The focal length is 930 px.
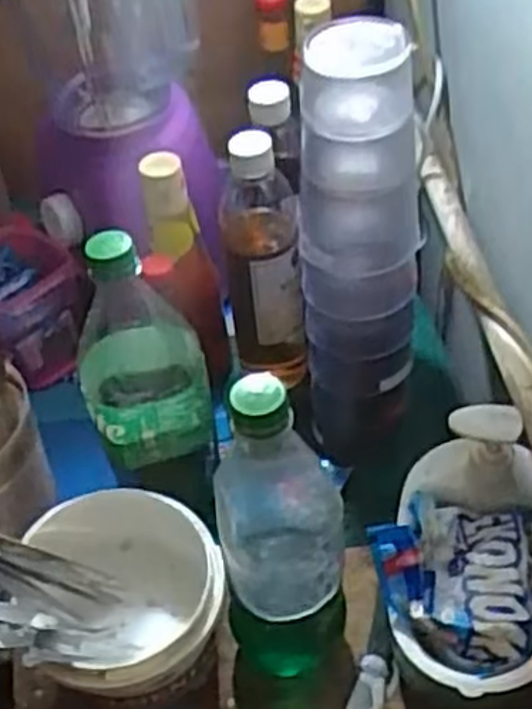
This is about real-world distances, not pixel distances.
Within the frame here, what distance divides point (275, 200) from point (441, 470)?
0.864ft

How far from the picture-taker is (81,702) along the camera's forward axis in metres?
0.642

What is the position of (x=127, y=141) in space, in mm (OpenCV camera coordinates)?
(-120, -180, 853)

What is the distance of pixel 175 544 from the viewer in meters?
0.638

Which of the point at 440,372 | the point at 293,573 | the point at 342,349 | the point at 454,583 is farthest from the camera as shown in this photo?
the point at 440,372

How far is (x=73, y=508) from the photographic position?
0.612 metres

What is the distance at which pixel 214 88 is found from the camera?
44.24 inches

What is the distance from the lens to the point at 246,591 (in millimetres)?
559

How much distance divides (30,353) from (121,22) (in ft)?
1.002

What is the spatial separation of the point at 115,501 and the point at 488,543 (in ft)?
0.839

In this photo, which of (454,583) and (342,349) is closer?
(454,583)

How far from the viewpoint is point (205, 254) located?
0.814 m

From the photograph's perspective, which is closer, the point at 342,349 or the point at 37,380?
the point at 342,349

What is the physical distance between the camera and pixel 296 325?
835 millimetres

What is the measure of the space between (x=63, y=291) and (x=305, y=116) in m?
0.339

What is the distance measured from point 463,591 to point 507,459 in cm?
9.5

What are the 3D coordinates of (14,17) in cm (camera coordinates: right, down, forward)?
(-22.2, -29.2, 88.8)

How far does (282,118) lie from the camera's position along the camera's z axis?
0.786 m

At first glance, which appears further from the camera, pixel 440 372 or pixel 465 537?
pixel 440 372

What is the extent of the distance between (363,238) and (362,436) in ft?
0.688

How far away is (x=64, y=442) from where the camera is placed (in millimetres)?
904

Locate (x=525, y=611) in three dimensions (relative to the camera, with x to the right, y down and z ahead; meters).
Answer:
(0.169, 0.166, 0.585)

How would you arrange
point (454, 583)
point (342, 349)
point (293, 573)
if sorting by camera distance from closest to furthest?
1. point (293, 573)
2. point (454, 583)
3. point (342, 349)
